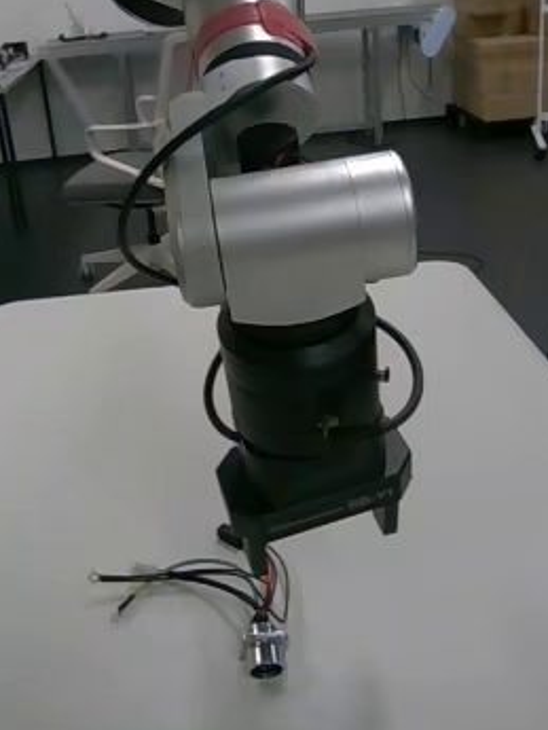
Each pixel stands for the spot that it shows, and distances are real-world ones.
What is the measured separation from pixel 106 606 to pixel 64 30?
435.7 centimetres

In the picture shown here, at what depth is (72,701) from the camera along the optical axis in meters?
0.613

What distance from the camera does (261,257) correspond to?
0.403 metres

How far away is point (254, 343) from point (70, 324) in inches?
32.05

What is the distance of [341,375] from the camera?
45.4 cm

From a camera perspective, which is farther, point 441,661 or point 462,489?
point 462,489

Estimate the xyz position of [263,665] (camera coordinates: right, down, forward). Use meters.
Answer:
(-0.008, 0.209, 0.613)

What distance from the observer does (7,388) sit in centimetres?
104.1

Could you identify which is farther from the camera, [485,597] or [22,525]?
[22,525]

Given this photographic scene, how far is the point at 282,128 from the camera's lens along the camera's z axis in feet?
1.460

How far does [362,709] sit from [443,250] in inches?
115.59

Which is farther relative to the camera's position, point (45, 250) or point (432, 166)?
point (432, 166)

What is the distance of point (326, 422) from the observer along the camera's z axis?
1.531 ft

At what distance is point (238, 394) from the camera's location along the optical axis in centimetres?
46.9

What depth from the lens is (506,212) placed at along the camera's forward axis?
371.3 centimetres

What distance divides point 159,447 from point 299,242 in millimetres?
531

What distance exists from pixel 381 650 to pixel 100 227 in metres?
3.470

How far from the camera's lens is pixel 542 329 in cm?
271.8

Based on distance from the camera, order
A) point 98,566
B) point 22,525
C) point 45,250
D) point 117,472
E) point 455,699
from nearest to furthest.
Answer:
point 455,699 < point 98,566 < point 22,525 < point 117,472 < point 45,250

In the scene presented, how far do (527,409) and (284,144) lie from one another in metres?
0.558

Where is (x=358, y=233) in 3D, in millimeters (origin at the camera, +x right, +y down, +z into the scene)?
(41, -65, 408)

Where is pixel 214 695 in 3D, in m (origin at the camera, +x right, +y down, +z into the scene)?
(-0.042, 0.229, 0.611)

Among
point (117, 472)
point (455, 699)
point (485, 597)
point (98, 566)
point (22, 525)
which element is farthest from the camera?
point (117, 472)
